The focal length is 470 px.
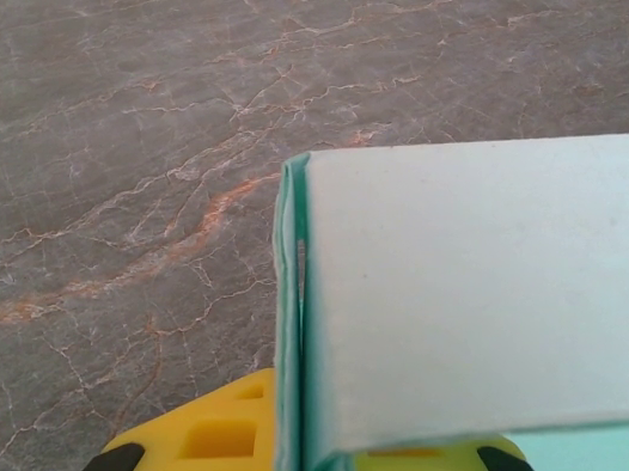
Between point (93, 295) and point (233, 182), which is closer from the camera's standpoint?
point (93, 295)

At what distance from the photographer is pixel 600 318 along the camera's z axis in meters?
0.051

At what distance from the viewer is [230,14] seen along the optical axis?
280 mm

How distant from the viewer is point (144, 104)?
8.98 inches

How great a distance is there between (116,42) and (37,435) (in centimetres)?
21.3

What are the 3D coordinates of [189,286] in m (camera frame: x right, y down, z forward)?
(-0.044, 0.018, 0.167)

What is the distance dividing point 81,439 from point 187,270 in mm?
62

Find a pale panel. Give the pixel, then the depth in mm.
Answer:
(502, 292), 52 mm

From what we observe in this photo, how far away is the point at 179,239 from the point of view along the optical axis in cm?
17.9

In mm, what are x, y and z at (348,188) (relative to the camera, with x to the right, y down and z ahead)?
(4, -6, 61)

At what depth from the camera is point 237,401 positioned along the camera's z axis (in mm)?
76

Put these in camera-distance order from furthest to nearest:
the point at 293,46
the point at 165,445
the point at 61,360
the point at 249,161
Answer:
the point at 293,46 → the point at 249,161 → the point at 61,360 → the point at 165,445

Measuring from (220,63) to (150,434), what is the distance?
221 mm

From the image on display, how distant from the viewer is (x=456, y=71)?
0.809 feet

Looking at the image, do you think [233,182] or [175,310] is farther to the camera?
[233,182]

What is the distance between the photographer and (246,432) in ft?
0.233

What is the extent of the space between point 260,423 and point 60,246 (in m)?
0.140

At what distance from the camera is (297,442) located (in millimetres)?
66
